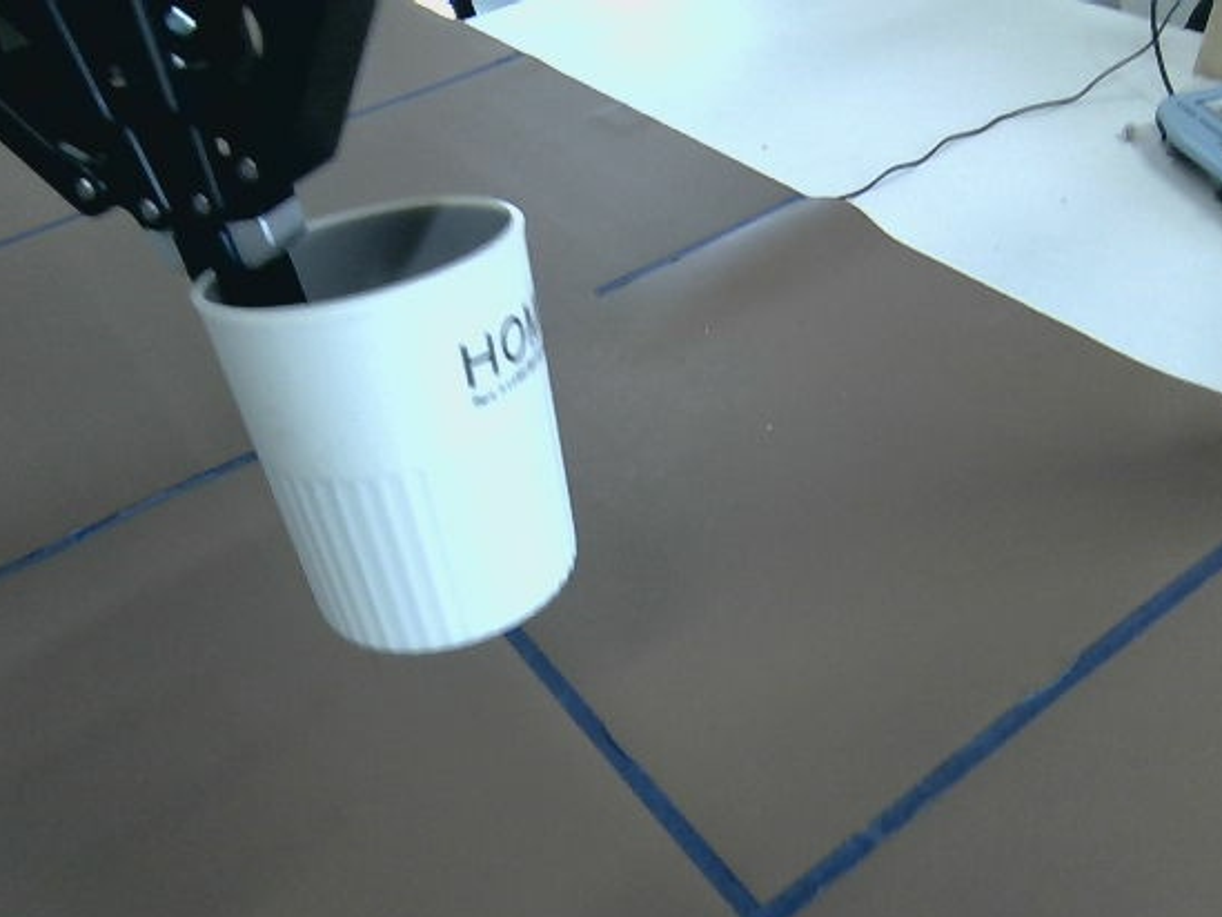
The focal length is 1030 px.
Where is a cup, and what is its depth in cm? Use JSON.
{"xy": [395, 390], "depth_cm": 25.0}
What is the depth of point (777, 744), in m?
0.454
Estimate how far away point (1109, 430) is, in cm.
57.1
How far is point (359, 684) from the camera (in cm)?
50.0
